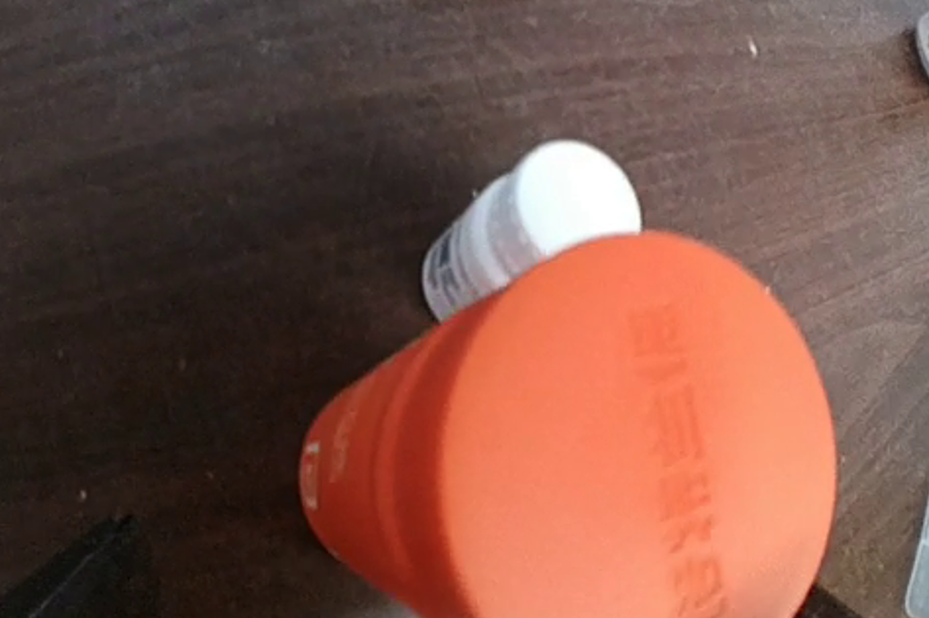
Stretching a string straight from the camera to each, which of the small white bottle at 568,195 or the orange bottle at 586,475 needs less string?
The orange bottle.
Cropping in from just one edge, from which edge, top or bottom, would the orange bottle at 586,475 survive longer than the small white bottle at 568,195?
Top.
